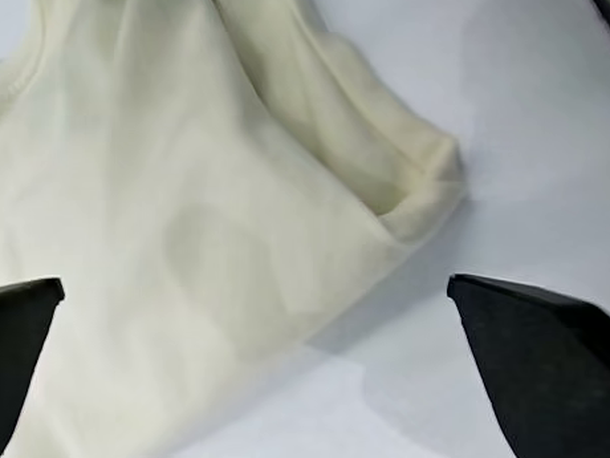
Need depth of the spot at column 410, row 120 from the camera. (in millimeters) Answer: 129 millimeters.
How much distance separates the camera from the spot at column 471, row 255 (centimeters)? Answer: 11.8 centimeters.
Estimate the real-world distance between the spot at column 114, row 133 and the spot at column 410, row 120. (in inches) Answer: 4.8 inches.
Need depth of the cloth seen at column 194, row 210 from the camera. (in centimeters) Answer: 14.9 centimeters.
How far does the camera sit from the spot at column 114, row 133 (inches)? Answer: 6.8 inches.
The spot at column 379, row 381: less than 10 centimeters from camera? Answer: Nope.
